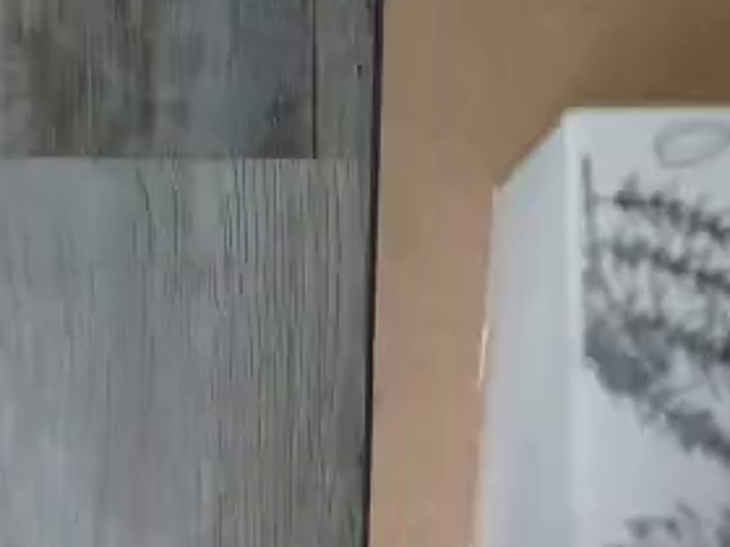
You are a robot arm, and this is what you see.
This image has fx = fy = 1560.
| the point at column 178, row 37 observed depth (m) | 0.365 |
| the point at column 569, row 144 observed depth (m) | 0.111 |
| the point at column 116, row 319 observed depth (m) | 0.366 |
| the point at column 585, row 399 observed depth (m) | 0.110 |
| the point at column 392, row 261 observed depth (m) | 0.291 |
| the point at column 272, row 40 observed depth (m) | 0.364 |
